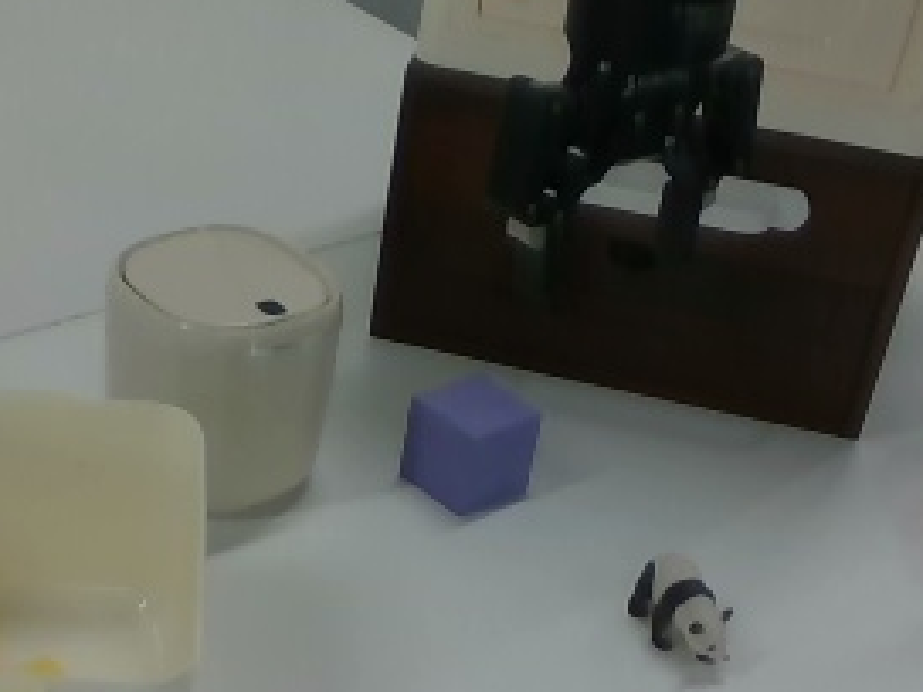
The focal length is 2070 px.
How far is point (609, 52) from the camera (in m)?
0.91
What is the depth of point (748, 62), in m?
0.97
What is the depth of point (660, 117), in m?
0.95
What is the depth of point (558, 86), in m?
0.92
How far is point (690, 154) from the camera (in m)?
0.97
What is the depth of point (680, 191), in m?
1.00
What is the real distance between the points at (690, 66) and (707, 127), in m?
0.10
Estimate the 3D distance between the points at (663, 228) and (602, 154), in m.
0.10
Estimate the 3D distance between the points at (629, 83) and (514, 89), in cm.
5.5
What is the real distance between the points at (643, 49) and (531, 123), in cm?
5.8
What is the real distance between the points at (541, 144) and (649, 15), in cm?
7.2
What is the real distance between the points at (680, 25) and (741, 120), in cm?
10.0
